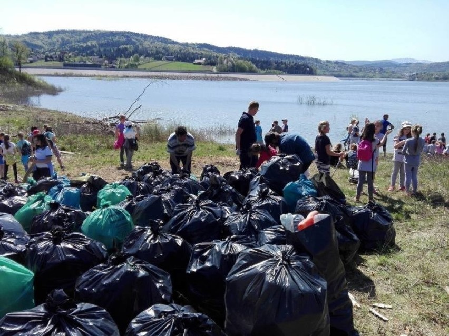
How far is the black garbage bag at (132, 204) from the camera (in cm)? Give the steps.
Opposite edges: (147, 194), (129, 214)
Physical span ≈ 31.5 cm
Apparent span = √((147 − 129)² + (214 − 194)²) = 27 px
Focal length ≈ 390 px
Depth = focal length × physical span / apparent span = 390 × 31.5 / 27 = 455.0 cm
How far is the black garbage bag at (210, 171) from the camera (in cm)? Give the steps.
Opposite edges: (199, 177), (220, 171)
Physical span ≈ 34.4 cm
Apparent span = √((220 − 199)² + (177 − 171)²) = 22 px
Depth = focal length × physical span / apparent span = 390 × 34.4 / 22 = 609.8 cm
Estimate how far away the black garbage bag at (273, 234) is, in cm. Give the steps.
Opposite edges: (257, 236), (286, 236)
Physical span ≈ 25.4 cm
Apparent span = 286 − 257 = 29 px
Depth = focal length × physical span / apparent span = 390 × 25.4 / 29 = 341.6 cm
